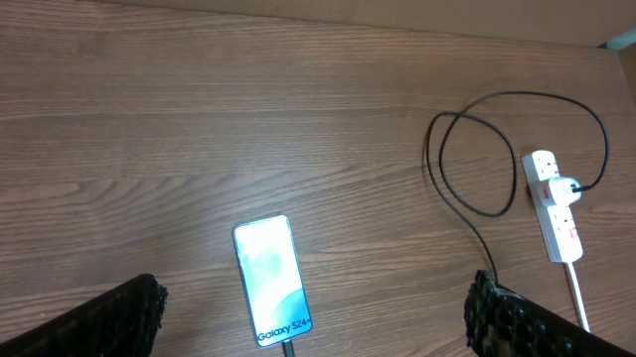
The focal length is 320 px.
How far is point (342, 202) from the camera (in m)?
0.489
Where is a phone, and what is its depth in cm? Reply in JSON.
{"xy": [263, 241], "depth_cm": 43.4}
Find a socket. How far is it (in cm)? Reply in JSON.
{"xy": [561, 239], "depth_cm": 57.7}
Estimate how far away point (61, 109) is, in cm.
40.0
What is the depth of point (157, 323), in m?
0.097
